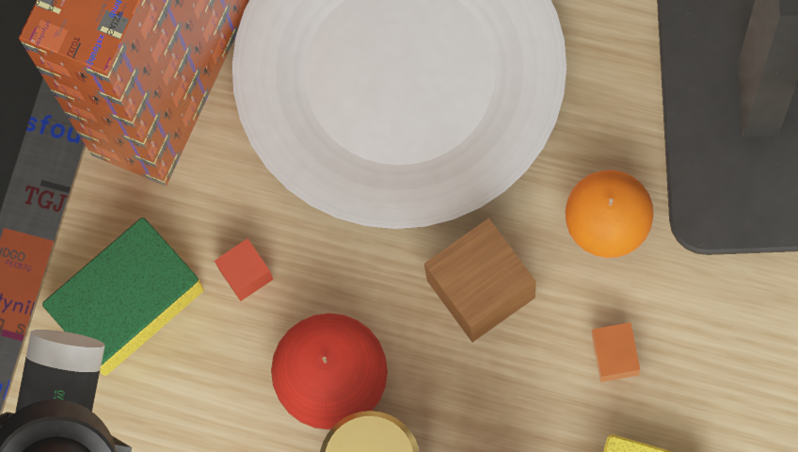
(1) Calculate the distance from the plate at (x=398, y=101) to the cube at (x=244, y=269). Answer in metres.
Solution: 0.17 m.
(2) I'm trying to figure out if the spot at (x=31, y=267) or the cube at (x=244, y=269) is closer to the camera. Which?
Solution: The cube at (x=244, y=269).
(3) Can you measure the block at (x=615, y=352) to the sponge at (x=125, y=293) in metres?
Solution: 0.34 m.
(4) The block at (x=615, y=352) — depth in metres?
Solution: 1.76 m.
